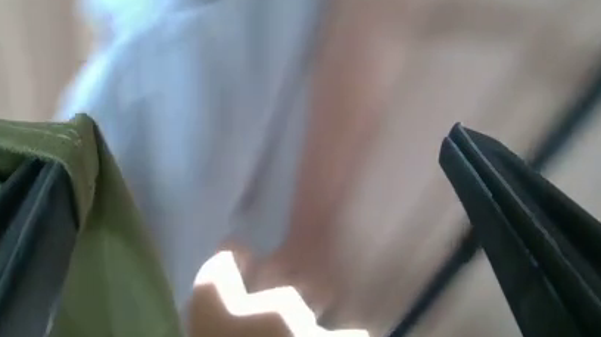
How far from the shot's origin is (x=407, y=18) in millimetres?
610

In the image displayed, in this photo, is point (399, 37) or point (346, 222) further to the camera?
point (346, 222)

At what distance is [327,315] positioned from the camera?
3.614 ft

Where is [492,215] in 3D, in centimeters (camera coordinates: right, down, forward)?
(4.9, 1.2, 13.2)

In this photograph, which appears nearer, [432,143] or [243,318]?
[432,143]

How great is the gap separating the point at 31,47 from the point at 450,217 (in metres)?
0.754

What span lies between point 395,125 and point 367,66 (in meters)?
0.103

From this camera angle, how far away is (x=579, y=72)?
24.10 inches

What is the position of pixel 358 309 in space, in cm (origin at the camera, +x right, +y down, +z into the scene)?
(12.0, 30.2, 105.5)

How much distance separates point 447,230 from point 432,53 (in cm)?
32.7

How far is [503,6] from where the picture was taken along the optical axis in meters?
0.577

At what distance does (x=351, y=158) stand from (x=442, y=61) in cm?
21.1

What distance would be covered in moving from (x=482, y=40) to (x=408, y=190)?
26.9 cm

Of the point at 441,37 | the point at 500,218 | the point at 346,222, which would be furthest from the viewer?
the point at 346,222

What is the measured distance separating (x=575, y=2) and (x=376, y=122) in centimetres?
27.5

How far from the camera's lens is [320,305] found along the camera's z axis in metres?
1.082

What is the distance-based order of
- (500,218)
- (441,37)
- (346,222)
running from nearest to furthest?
(500,218), (441,37), (346,222)

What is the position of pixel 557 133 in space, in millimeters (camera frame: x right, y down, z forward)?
(332, -46, 672)

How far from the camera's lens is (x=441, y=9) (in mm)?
595

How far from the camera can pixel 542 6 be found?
0.568 metres

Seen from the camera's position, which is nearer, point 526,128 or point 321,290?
point 526,128

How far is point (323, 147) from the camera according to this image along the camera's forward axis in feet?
2.558

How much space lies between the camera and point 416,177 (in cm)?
77.1
